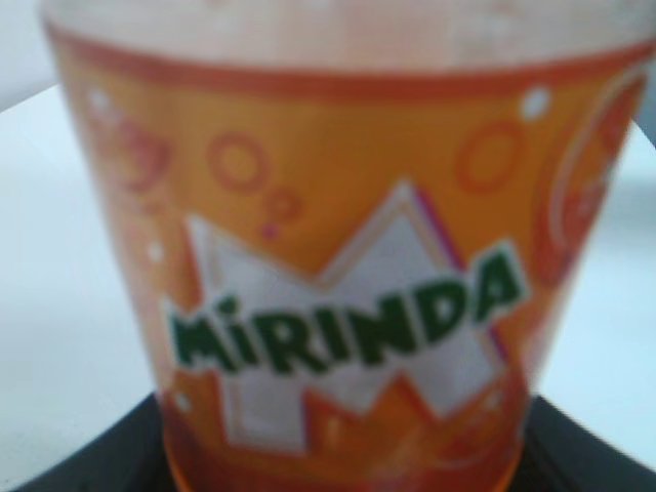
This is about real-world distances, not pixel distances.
What's the distance between the spot at (606, 323) and the spot at (85, 417)?
24.1 cm.
For the log: distance between the spot at (627, 313) and the spot at (120, 341)?
24.8 cm.
Give me the depth of the spot at (606, 323).
24.8 cm.
